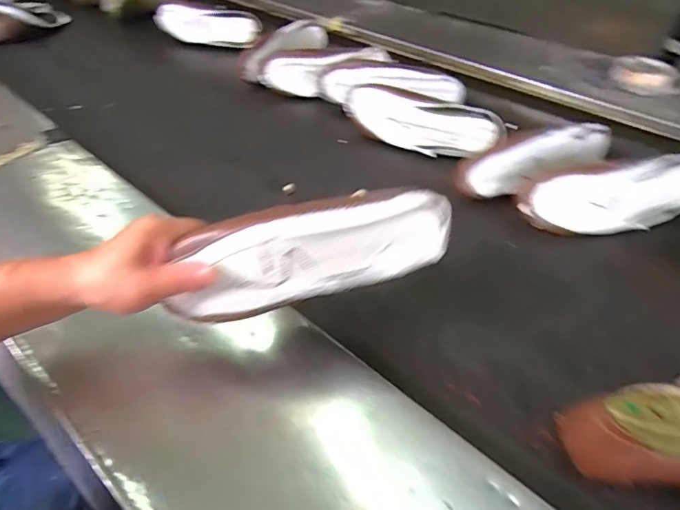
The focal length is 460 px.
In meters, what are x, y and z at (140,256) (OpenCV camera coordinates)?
(-0.155, 0.001, 0.343)

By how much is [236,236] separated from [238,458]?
0.617 ft

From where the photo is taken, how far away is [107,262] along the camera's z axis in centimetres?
34.5

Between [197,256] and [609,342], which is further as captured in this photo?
[609,342]

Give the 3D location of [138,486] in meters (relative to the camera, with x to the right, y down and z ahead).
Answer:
(-0.159, 0.183, 0.350)

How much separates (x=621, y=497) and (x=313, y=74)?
731mm

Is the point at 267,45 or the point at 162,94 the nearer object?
the point at 267,45

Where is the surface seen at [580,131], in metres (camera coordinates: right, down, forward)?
(0.325, -0.168, 0.663)

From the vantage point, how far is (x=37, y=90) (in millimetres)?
1069

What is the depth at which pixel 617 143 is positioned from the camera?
72.9cm

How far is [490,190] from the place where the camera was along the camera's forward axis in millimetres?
656

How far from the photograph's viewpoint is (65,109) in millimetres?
826

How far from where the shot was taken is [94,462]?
13.89 inches

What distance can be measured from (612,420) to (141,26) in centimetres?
118.2

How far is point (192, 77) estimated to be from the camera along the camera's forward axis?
41.79 inches

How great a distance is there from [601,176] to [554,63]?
1.208 feet

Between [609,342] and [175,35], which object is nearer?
[609,342]

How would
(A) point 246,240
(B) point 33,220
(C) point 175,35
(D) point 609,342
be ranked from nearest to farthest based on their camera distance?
(A) point 246,240
(D) point 609,342
(B) point 33,220
(C) point 175,35

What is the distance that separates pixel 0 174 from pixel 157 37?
1.829 ft

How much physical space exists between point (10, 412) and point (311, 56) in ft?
3.590

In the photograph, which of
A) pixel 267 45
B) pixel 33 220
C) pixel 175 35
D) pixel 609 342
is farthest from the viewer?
pixel 175 35

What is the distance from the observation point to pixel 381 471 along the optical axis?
36.6 centimetres

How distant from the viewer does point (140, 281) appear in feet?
1.119
